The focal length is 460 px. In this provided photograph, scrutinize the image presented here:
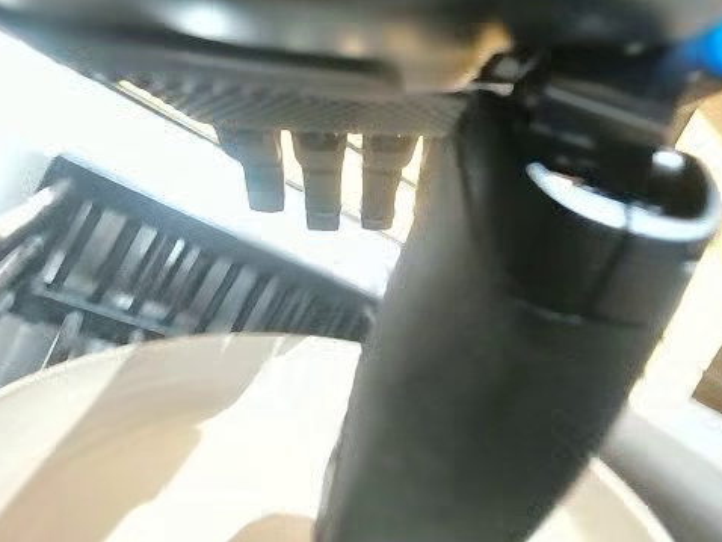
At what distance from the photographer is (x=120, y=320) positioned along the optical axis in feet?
0.89

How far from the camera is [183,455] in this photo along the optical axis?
0.15 metres

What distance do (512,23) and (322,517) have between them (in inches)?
3.77

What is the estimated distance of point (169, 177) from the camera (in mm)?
303

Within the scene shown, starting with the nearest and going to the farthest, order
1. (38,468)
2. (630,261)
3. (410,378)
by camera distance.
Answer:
(630,261) < (410,378) < (38,468)

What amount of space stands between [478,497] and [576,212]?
0.04 metres

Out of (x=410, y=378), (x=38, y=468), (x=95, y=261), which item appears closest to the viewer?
(x=410, y=378)

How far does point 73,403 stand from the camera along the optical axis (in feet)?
0.43

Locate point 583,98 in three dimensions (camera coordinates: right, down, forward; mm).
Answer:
(22, -17, 45)

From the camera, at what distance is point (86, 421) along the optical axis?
13.3cm

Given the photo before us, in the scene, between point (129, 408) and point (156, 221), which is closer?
point (129, 408)

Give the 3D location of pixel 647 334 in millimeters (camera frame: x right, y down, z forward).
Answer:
(30, 7, 47)

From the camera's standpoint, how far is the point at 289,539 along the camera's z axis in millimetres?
140

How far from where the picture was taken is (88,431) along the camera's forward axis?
13.3 cm

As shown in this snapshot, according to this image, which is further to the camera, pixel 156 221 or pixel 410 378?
pixel 156 221

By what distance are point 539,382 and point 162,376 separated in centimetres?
13.3

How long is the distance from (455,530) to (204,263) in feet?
0.83

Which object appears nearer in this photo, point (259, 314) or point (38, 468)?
point (38, 468)

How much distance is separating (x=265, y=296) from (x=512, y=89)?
10.88 inches

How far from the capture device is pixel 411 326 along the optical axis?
0.205 ft

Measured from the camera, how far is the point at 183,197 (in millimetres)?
301

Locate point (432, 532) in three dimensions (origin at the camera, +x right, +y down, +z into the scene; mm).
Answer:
(12, 42, 75)

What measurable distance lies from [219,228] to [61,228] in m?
0.08
